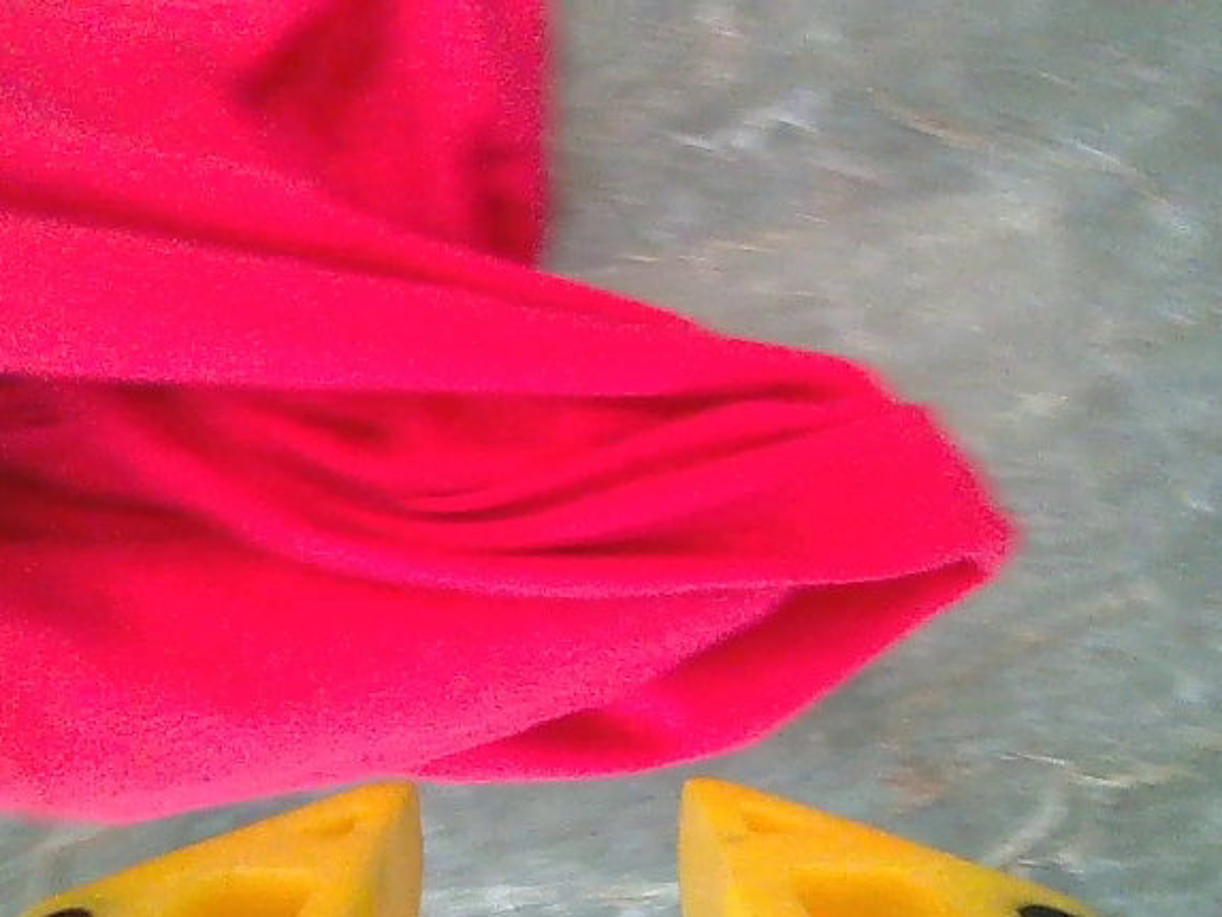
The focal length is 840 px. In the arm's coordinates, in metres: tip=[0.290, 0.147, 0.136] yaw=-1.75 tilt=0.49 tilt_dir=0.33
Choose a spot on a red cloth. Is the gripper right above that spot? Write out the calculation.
Red cloth: pixel (267, 489)
Going straight down, the gripper lands at: (650, 665)
Offset right in the image ≈ -0.075 m
Offset up in the image ≈ 0.036 m
Image right, in the arm's axes = (cos(yaw), sin(yaw)) = (cos(-1.75), sin(-1.75)) = (-0.178, -0.984)
Image up, in the arm's axes = (-sin(yaw), cos(yaw)) = (0.984, -0.178)
Move = offset right × image right + offset up × image up = -0.075 × (-0.178, -0.984) + 0.036 × (0.984, -0.178) = (0.049, 0.067) m
New position = tip + move = (0.290, 0.147) + (0.049, 0.067) = (0.339, 0.214) m
Distance to move = √(0.049² + 0.067²) = 0.083 m
Lined up (within 0.02 m)? 0.083 ≥ 0.02, so no
